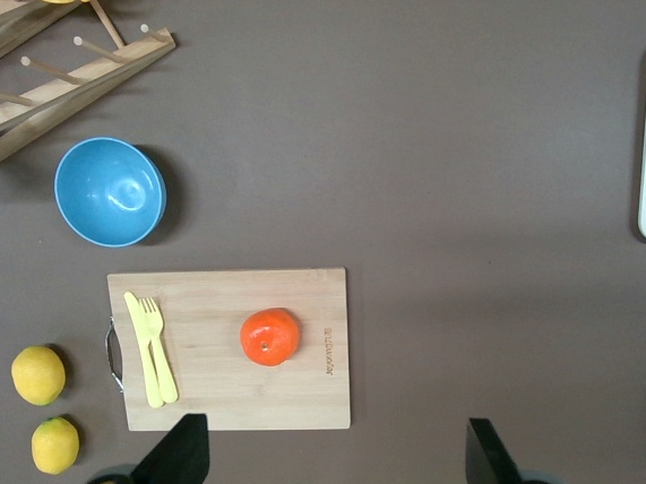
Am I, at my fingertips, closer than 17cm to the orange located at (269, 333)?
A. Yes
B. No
B
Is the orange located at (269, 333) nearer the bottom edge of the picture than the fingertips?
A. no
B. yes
A
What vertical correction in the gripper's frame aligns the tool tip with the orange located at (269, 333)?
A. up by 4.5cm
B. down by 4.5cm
B
